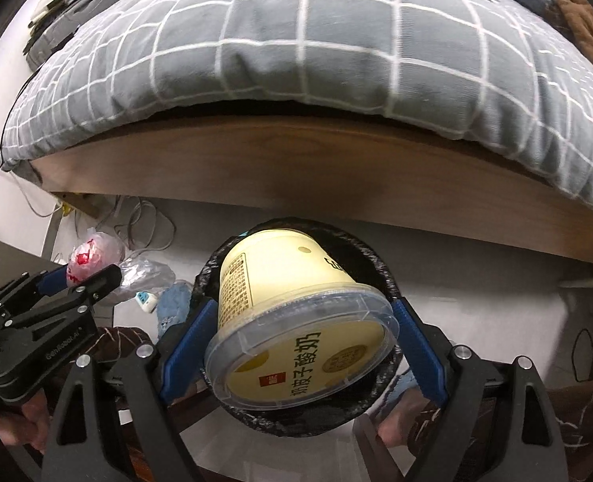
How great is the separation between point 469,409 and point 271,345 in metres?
0.064

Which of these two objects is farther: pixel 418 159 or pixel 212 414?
pixel 212 414

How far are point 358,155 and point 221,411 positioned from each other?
24.69 inches

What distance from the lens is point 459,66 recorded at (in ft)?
0.260

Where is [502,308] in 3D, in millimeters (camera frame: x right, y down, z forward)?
(545, 183, 461)

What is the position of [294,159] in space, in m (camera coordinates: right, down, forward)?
(-0.002, -0.073, 0.212)

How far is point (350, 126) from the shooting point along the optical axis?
6.41 inches

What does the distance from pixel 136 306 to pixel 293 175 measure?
0.629 m

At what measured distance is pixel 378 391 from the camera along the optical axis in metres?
0.249

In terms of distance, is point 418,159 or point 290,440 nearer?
point 418,159

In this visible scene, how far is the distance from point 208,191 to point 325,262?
0.253m

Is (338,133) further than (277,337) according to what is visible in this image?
Yes

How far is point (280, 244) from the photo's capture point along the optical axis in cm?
11.5

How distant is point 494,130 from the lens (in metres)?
0.098

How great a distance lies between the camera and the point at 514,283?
47.0 centimetres

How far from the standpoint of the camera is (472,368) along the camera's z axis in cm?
5.6

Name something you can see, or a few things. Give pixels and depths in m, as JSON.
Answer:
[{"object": "pale yellow yogurt tub", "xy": [284, 296], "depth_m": 0.079}]

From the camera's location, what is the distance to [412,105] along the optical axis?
10.5 cm
